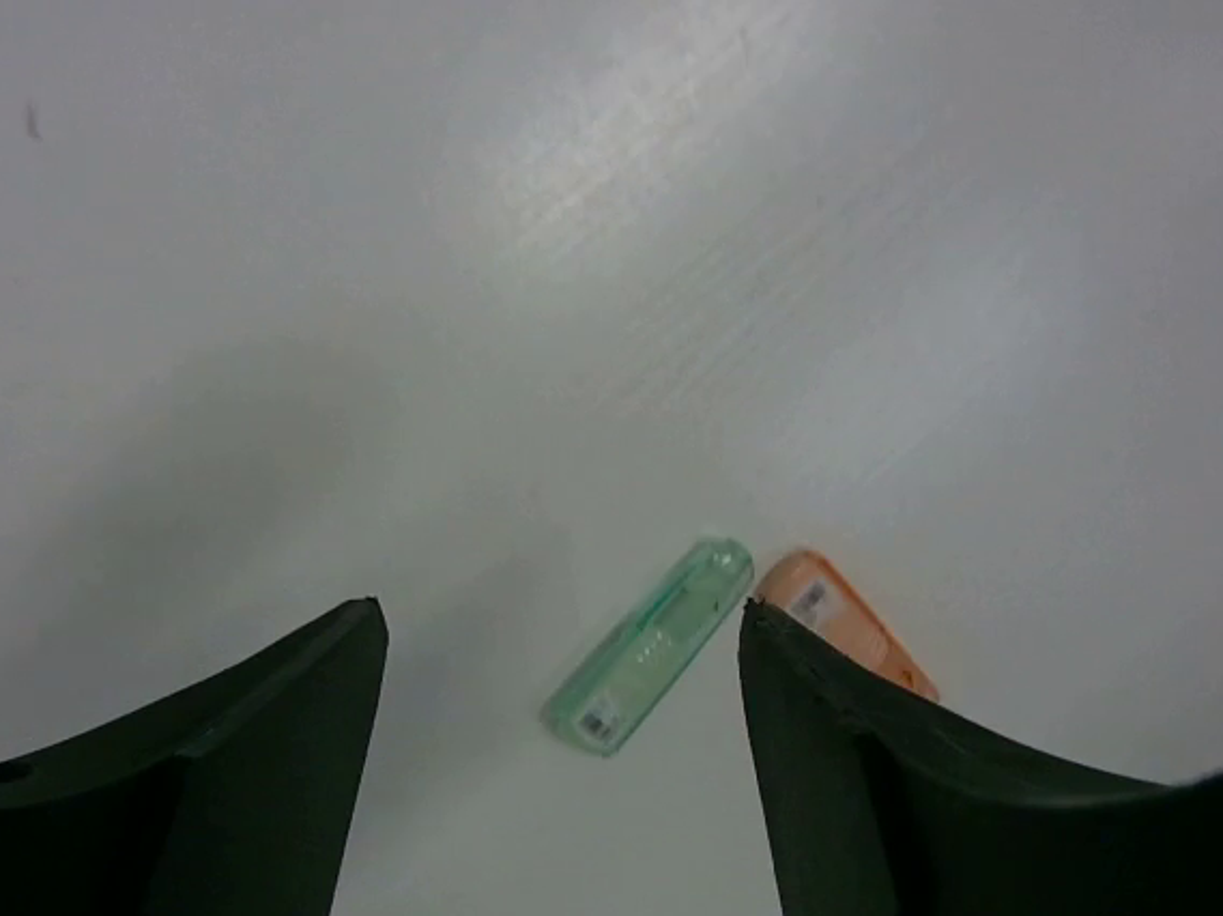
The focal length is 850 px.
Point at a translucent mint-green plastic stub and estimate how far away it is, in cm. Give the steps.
Location: (600, 704)
Opposite edges: (570, 742), (734, 543)
Apparent size = √((734 − 570)² + (742 − 543)²) = 258 px
True size ≈ 8.6 cm
Depth = focal length × true size / apparent size = 850 × 8.6 / 258 = 28.3 cm
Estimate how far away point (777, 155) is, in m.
0.255
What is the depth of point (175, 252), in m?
0.231
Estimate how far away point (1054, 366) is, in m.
0.289
